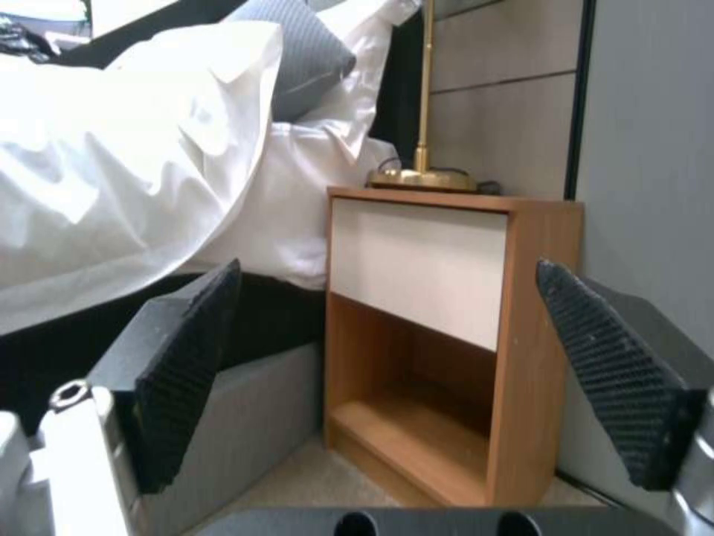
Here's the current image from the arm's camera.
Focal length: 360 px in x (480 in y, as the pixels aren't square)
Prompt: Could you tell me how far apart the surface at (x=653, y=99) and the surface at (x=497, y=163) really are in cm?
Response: 28.2

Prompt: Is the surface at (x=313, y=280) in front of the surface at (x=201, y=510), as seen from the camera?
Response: Nope.

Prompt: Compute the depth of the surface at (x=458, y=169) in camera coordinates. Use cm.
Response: 88.2

